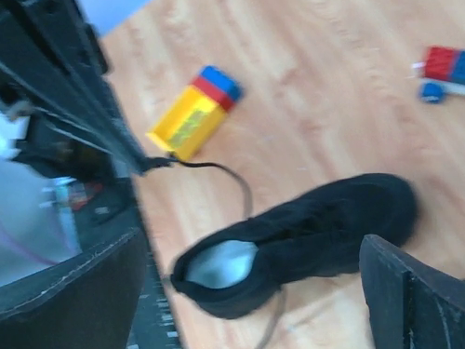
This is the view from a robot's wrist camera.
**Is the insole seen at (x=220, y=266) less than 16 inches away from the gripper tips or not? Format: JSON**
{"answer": true}

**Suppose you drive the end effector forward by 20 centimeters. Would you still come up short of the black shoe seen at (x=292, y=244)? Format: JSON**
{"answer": false}

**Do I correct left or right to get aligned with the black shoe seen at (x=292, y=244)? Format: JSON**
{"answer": "right"}

